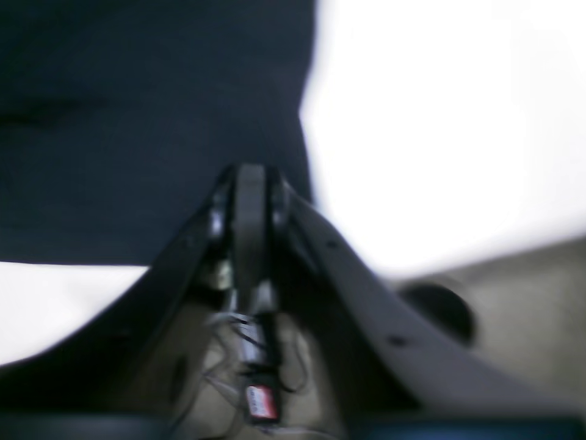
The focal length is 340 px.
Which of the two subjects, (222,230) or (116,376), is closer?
(116,376)

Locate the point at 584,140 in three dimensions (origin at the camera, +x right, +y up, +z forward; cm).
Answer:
(12.7, 3.5, 15.9)

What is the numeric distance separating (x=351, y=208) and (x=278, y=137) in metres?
0.048

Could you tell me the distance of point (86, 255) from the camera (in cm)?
15.7

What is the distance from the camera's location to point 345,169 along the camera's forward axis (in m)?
0.162

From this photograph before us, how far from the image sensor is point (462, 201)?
0.161 meters

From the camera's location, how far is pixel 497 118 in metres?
0.159

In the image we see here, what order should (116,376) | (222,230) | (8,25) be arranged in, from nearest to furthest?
1. (116,376)
2. (222,230)
3. (8,25)

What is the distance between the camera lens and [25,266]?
0.163 meters

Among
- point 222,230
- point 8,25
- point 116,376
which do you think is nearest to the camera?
point 116,376

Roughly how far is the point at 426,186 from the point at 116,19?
0.541 feet

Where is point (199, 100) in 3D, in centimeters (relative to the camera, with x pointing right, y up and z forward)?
(-4.3, 5.5, 15.2)

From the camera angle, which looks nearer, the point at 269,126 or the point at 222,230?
the point at 222,230

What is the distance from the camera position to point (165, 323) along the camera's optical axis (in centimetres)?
5.8

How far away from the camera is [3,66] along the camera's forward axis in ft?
0.492

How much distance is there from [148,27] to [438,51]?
0.133 meters

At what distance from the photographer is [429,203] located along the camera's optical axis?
16.2 cm

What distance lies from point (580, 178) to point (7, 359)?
303 millimetres

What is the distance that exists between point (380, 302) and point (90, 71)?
6.54 inches

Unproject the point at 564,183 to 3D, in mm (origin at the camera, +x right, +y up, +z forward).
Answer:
(119, 16, 160)

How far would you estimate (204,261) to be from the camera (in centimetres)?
7.8

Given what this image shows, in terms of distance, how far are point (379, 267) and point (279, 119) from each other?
0.083 meters

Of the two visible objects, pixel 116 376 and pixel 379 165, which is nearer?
pixel 116 376
